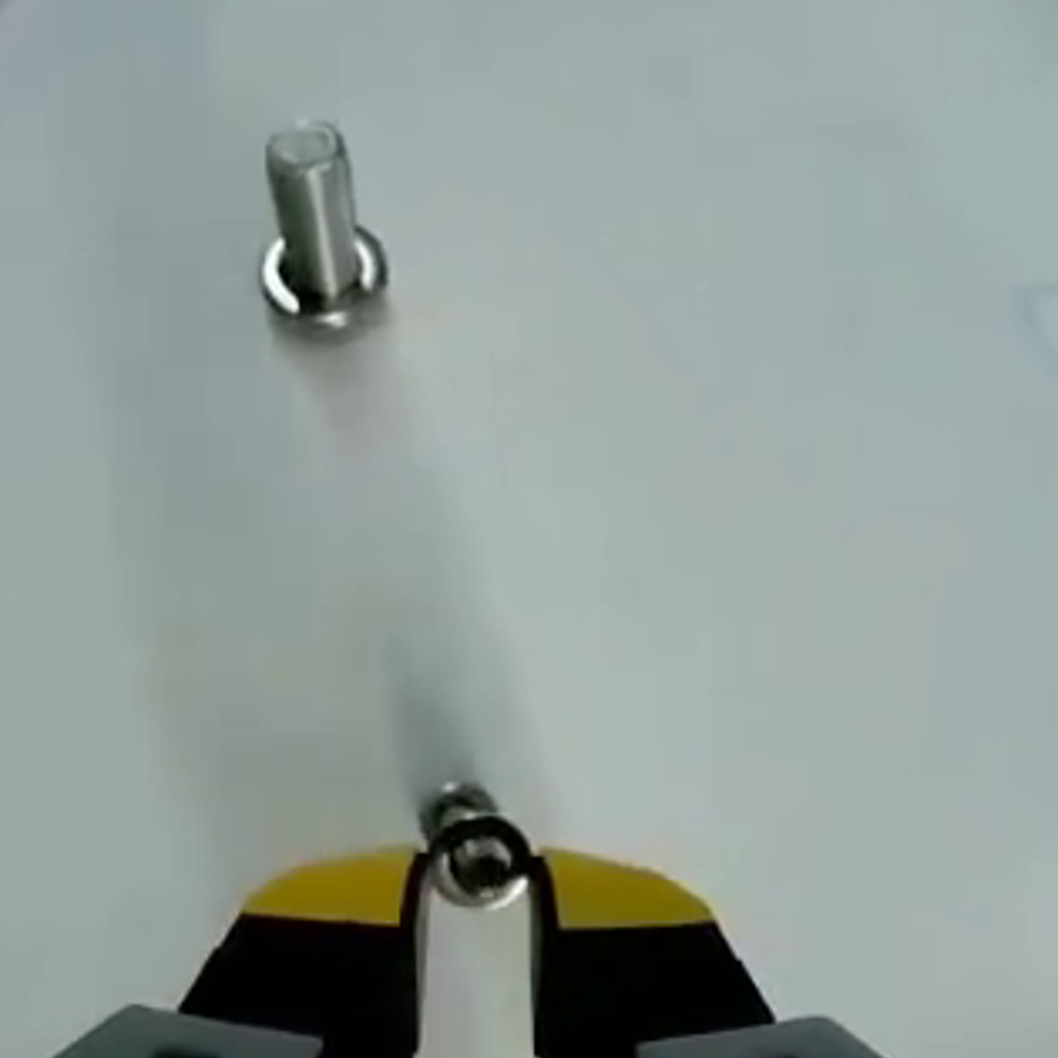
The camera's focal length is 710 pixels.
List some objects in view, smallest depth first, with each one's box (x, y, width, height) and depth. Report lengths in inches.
1. silver metal bolt: [420, 783, 111, 127], 4.9 in
2. silver metal bolt: [262, 121, 124, 208], 6.8 in

